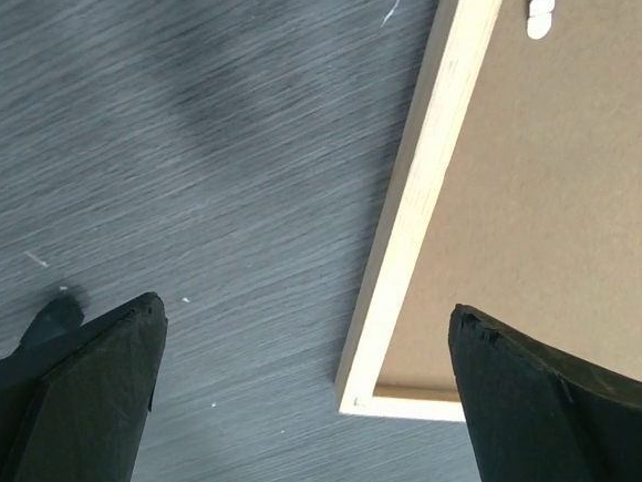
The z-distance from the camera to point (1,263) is 21.0 centimeters.
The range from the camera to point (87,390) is 9.7 centimeters.
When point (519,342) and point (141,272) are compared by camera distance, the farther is point (141,272).
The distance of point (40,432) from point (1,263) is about 16.3 centimeters.
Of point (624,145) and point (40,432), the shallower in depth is point (40,432).
